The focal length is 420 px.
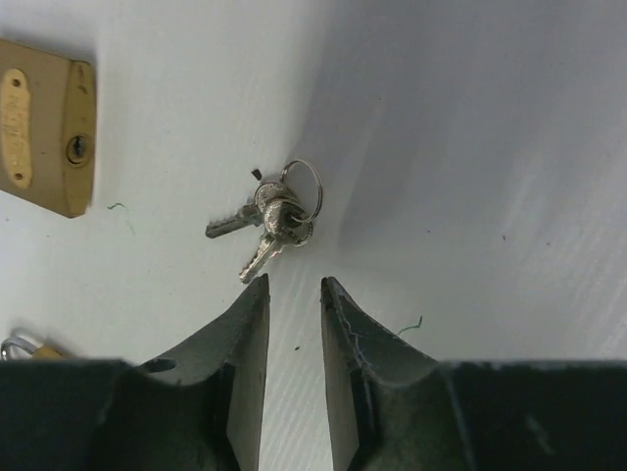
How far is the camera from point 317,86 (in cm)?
14.5

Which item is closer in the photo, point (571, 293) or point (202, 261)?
point (571, 293)

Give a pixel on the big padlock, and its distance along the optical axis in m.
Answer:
[32, 123], 0.167 m

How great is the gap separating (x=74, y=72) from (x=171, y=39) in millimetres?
41

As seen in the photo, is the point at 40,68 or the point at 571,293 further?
the point at 40,68

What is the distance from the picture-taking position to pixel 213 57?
153mm

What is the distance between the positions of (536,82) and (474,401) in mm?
121

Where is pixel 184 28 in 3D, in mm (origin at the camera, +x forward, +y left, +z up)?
(153, 47, 76)

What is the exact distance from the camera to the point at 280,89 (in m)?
0.15

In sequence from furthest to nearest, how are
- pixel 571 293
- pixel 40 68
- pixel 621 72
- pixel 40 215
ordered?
pixel 40 215 > pixel 40 68 > pixel 571 293 > pixel 621 72

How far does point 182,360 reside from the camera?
2.98 inches

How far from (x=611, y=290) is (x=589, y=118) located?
2.15 inches

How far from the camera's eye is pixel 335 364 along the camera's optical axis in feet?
0.32

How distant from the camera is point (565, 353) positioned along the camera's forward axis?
14.6 centimetres

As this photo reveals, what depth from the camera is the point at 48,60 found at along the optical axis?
6.29 inches

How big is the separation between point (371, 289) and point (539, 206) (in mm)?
63

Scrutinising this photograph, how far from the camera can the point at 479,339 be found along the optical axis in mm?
154

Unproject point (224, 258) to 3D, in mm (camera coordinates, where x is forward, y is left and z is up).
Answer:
(178, 38, -10)
